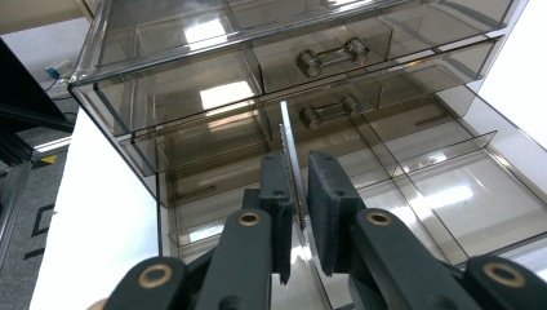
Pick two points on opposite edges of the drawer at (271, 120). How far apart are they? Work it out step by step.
Physical size ≈ 22.4 cm
Opposite edges: (129, 156), (482, 68)
Apparent size = √((482 - 129)² + (156 - 68)²) = 364 px
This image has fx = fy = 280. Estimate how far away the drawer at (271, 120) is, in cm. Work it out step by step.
Depth = focal length × physical size / apparent size = 280 × 22.4 / 364 = 17.2 cm
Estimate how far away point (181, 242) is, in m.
0.178
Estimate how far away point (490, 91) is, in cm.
24.5
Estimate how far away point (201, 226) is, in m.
0.184
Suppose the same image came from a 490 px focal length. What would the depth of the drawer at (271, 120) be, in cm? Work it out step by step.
Depth = focal length × physical size / apparent size = 490 × 22.4 / 364 = 30.2 cm
